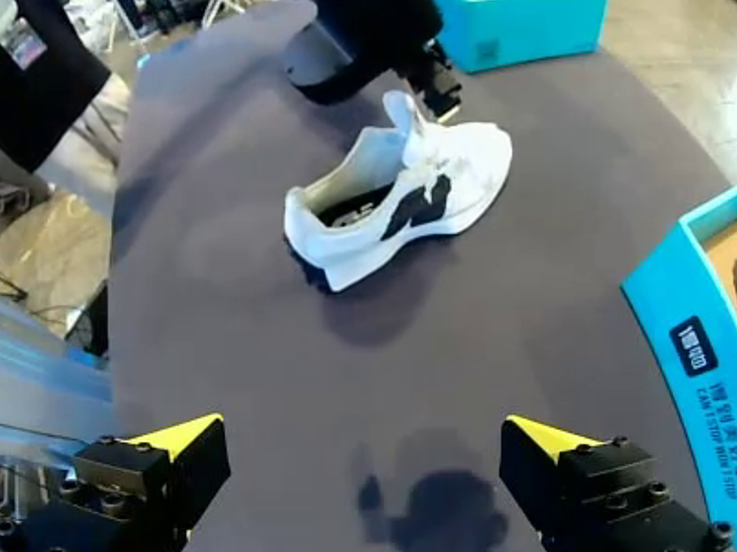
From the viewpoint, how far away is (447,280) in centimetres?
41.7

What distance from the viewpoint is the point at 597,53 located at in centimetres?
55.6

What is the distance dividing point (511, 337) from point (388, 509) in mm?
215

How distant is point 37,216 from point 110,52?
2.209 m

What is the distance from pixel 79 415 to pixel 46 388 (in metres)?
0.120

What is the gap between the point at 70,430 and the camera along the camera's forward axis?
0.593 metres

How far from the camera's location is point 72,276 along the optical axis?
1556 millimetres

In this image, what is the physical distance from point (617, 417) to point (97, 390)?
95.5cm

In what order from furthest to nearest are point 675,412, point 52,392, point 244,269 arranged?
point 52,392, point 244,269, point 675,412

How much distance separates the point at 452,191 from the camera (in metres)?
0.403

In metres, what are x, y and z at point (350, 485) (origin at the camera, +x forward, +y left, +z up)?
(0.341, 0.018, -0.207)

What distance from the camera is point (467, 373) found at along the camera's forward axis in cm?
37.1

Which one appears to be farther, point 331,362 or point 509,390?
point 331,362

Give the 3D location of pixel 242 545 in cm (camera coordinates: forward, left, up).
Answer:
(32.3, 13.5, -28.9)

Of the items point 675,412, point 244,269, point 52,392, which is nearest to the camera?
point 675,412

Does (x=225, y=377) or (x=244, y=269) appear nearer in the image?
(x=225, y=377)

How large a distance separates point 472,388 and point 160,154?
63.2 cm

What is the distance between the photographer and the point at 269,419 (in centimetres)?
38.2

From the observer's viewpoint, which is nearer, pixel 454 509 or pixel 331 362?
pixel 454 509

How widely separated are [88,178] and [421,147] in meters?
1.001

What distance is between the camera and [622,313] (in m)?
0.365

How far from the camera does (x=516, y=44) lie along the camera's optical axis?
519 millimetres

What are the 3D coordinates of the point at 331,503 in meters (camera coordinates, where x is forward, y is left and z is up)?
(0.335, 0.036, -0.227)
